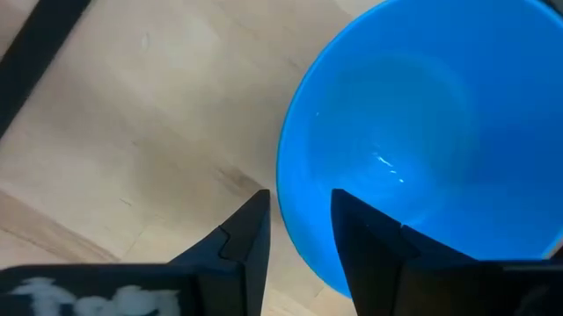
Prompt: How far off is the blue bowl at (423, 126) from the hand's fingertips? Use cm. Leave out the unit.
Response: 7.8

